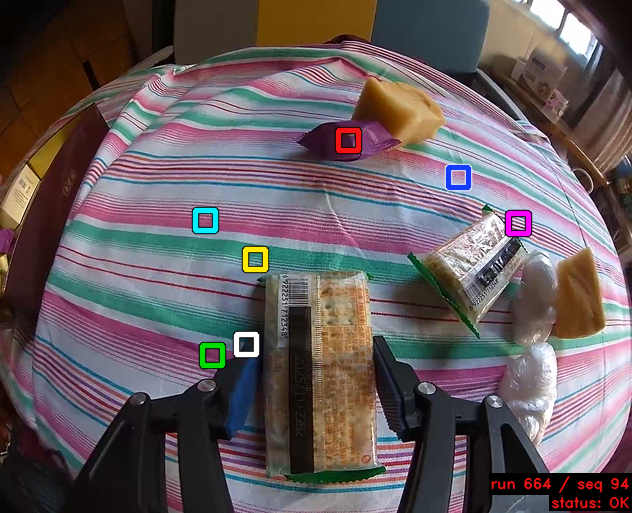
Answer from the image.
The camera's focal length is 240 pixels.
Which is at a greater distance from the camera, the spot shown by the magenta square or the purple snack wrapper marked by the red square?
Farther: the spot shown by the magenta square

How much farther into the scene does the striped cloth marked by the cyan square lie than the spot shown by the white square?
by 40 mm

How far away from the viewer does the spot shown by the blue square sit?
Its depth is about 181 mm.

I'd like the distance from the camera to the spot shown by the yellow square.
138 mm, roughly.

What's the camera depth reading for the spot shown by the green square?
I'd say 115 mm.

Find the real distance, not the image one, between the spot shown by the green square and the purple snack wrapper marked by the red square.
They're about 153 mm apart.

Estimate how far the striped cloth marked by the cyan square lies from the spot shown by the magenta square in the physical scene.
Approximately 270 mm.

